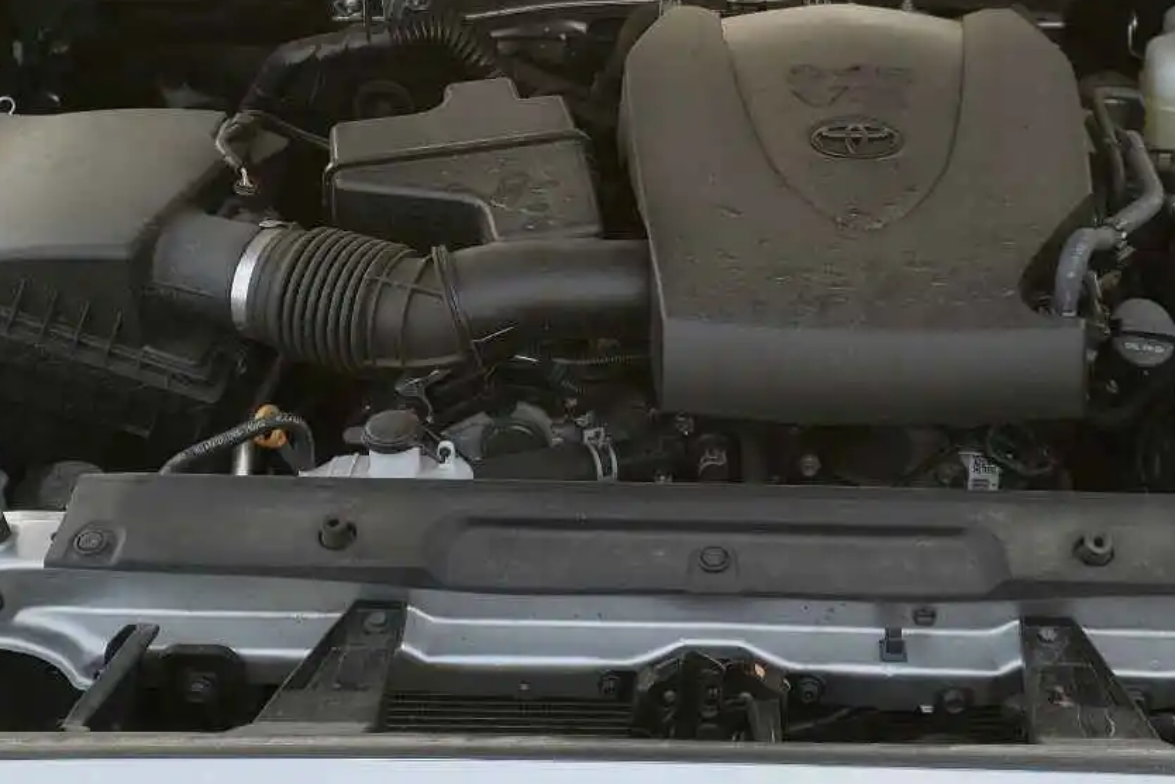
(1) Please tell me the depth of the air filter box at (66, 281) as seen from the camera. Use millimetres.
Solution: 1502 millimetres from the camera.
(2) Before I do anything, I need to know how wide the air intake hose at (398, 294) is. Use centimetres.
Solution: Somewhere near 8.4 centimetres.
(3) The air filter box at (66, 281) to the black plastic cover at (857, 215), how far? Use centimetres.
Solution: Roughly 56.0 centimetres.
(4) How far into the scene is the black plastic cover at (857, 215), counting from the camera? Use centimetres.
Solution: The depth is 146.1 centimetres.
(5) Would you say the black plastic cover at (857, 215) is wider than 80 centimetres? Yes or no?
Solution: No.
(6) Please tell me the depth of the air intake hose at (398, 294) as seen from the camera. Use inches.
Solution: Roughly 57.7 inches from the viewpoint.
